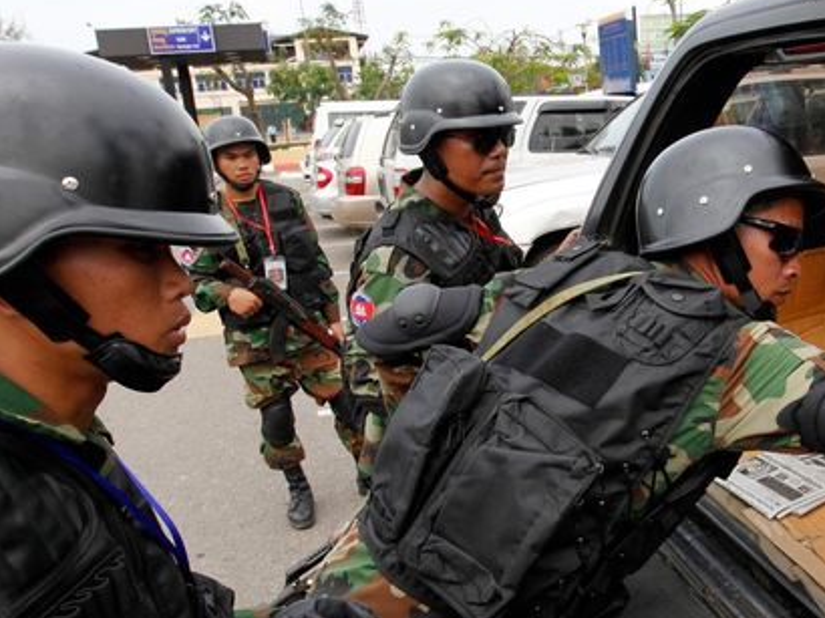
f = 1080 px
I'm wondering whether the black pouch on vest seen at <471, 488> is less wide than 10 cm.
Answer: No
